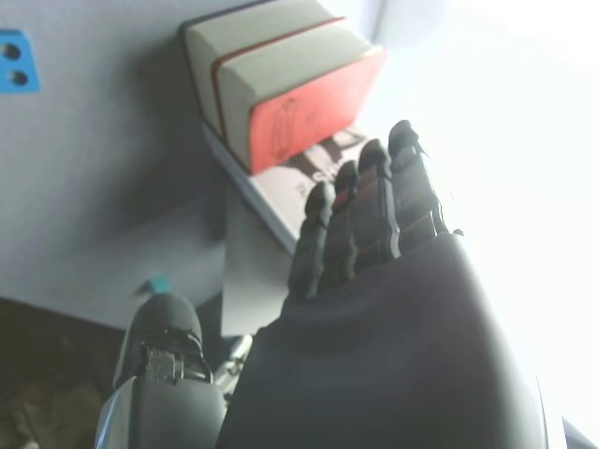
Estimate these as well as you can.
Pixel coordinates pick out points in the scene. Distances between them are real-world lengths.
Length of the straight line joining the spot at pixel column 53, row 124 and the spot at pixel column 489, row 168?
53 cm.
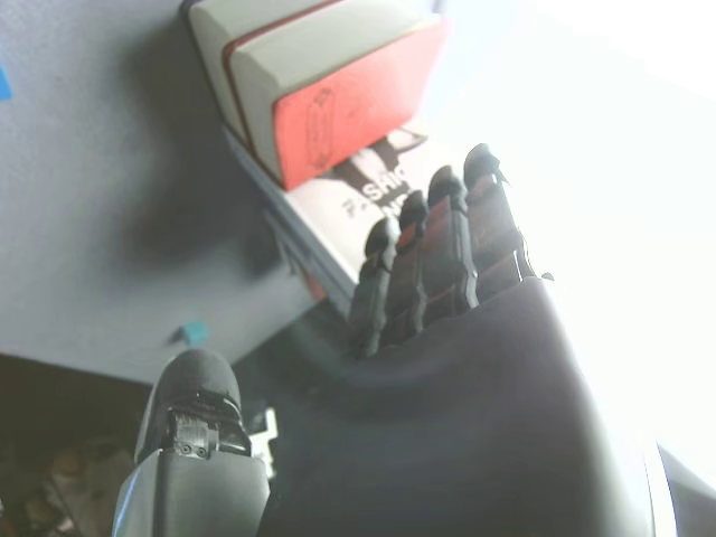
Length of the straight line joining the spot at pixel column 119, row 39 and the spot at pixel column 369, row 180?
22 cm.
